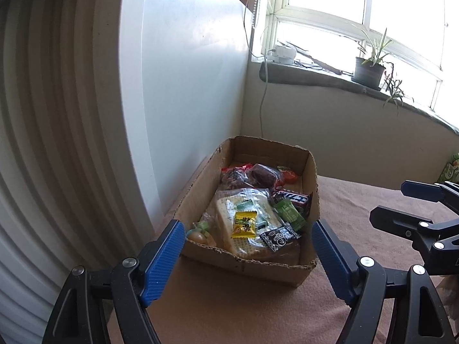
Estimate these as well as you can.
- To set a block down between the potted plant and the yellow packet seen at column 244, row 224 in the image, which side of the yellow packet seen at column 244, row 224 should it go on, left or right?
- Right.
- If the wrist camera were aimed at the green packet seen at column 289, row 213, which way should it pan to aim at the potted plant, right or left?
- Right.
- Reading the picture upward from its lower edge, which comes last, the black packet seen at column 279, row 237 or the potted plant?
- The potted plant.
